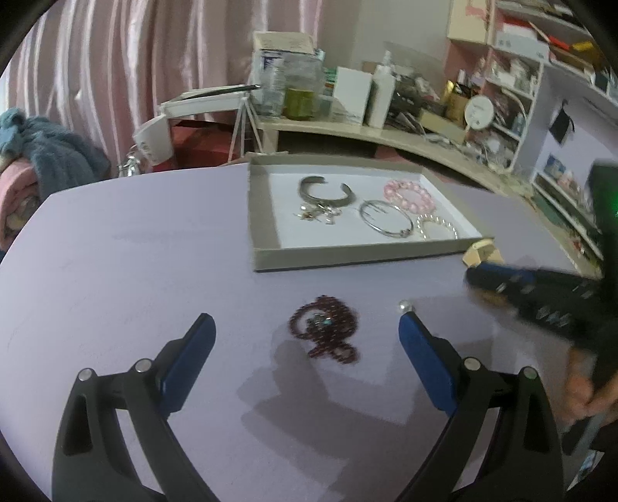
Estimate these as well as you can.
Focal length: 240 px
[request] What's the difference between how far the grey tray @ [267, 216] is and how far the spot at [359, 340] is from the camera? In centimeters, please.
[reply] 8.8 centimeters.
[request] Identify the one closer to the camera: the silver cuff @ [325, 189] or the spot at [224, 430].
[reply] The spot at [224, 430].
[request] Answer this for the image: the spot at [376, 65] closer to the camera than the spot at [197, 330]?
[reply] Nope.
[request] How far apart are the spot at [359, 340] and the grey tray @ [267, 216] in real space, point to point? In centimeters, please.
[reply] 15.7 centimeters.
[request] How far does the spot at [320, 237] lie from the point of view of this shot? In centimeters, please.
[reply] 23.4 centimeters.
[request] distance from camera to the spot at [435, 297]? In centimeters, please.
[reply] 19.5 centimeters.
[request] What depth would a depth sensor at the camera report for the spot at [256, 206]? In centimeters, please.
[reply] 25.9 centimeters.
